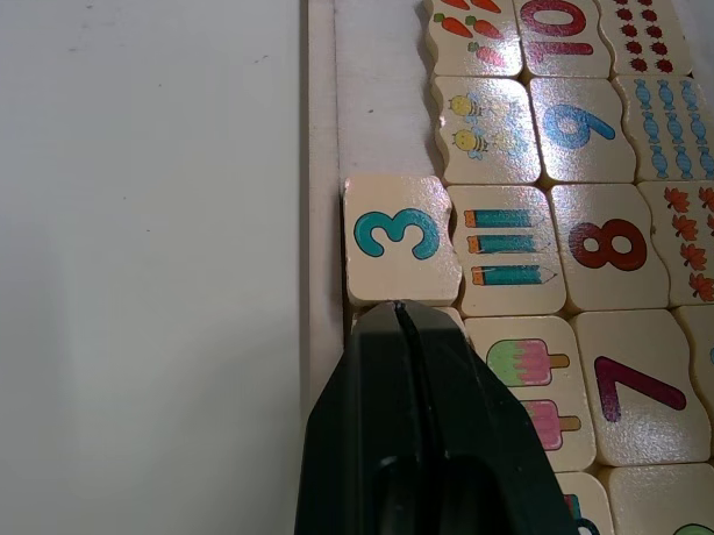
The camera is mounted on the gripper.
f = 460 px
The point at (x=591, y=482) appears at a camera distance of 10.1 cm.
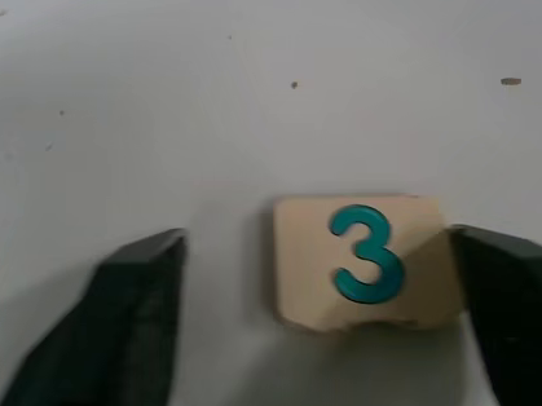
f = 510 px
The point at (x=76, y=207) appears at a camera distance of 11.1 cm.
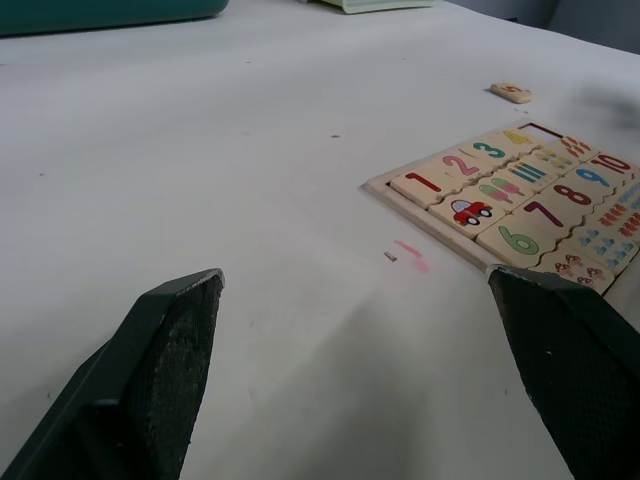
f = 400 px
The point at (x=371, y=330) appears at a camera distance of 14.3 cm.
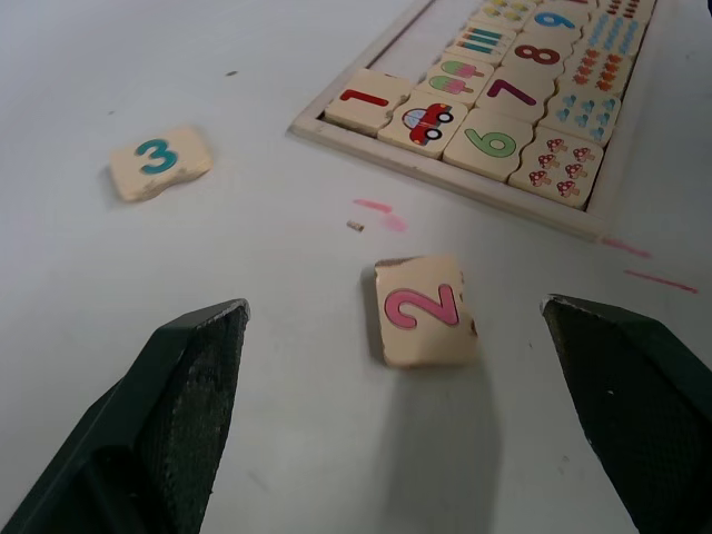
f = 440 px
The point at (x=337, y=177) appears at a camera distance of 17.1 cm.
